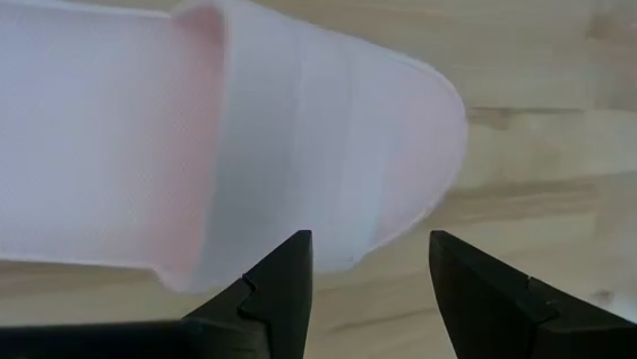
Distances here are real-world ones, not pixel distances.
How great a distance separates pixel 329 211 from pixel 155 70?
7.9cm

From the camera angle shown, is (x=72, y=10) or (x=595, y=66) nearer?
(x=72, y=10)

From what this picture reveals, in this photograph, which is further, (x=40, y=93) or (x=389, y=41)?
(x=389, y=41)

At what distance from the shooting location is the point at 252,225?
120mm

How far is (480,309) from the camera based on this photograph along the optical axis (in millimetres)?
73

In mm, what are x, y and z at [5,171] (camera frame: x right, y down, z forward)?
(-102, -3, 124)

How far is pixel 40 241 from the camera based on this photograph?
0.425 feet

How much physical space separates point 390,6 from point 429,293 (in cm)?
16.4

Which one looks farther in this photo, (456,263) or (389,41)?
(389,41)

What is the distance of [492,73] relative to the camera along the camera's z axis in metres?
0.213

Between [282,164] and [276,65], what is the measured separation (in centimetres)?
3.1

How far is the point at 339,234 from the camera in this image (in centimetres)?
13.9

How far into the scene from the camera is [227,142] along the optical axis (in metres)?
0.108

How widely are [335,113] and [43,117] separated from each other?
97mm

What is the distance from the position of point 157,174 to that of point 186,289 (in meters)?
0.042

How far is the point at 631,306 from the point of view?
0.998ft

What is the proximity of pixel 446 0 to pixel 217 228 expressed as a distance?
17.0cm

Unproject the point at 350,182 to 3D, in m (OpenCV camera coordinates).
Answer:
(0.012, 0.001, 0.137)

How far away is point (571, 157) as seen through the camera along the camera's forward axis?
9.79 inches

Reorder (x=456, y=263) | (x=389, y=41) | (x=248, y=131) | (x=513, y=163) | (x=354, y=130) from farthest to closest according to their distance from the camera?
(x=513, y=163) → (x=389, y=41) → (x=354, y=130) → (x=248, y=131) → (x=456, y=263)

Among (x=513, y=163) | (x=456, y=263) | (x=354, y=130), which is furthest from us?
(x=513, y=163)

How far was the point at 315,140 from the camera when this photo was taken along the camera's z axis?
12.4 cm

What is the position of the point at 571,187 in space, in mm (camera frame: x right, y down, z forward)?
(183, 6, 253)
